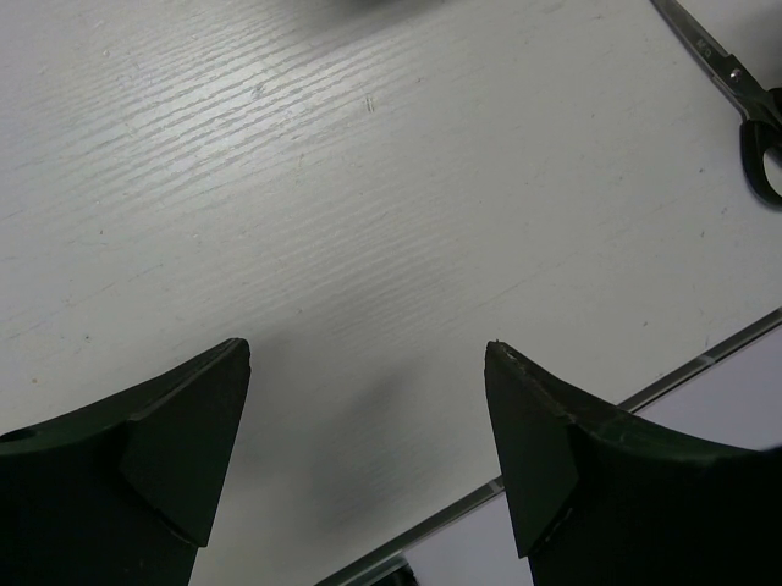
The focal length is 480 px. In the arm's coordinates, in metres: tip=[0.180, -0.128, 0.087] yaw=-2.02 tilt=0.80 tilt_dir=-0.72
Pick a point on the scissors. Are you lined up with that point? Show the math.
Scissors: at (759, 104)
Going straight down, the gripper lands at: (327, 313)
Offset right in the image ≈ 0.237 m
Offset up in the image ≈ 0.107 m
Image right, in the arm's axes = (cos(yaw), sin(yaw)) = (cos(-2.02), sin(-2.02)) = (-0.434, -0.901)
Image up, in the arm's axes = (-sin(yaw), cos(yaw)) = (0.901, -0.434)
Move = offset right × image right + offset up × image up = 0.237 × (-0.434, -0.901) + 0.107 × (0.901, -0.434) = (-0.006, -0.260) m
Goal = tip + move = (0.180, -0.128) + (-0.006, -0.260) = (0.174, -0.388) m
Distance to move = √((-0.006)² + (-0.260)²) = 0.260 m
Lined up (within 0.02 m)? 0.260 ≥ 0.02, so no
